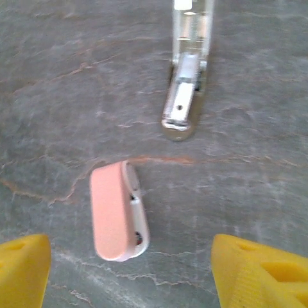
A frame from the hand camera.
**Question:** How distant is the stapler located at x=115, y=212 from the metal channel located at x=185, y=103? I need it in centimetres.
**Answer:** 9 cm.

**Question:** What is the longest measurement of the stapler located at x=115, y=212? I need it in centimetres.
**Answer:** 6 cm.

